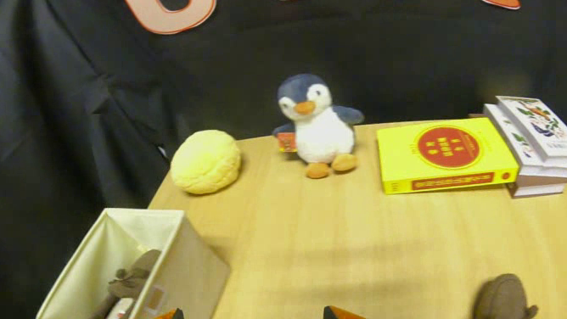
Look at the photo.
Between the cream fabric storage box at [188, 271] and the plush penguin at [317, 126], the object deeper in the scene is the plush penguin.
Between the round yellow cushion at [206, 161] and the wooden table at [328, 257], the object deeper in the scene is the round yellow cushion.
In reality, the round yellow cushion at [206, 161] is 16.3 centimetres wide.
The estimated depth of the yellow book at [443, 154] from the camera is 41.8 centimetres.
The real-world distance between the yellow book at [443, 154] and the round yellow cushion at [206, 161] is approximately 47.2 centimetres.
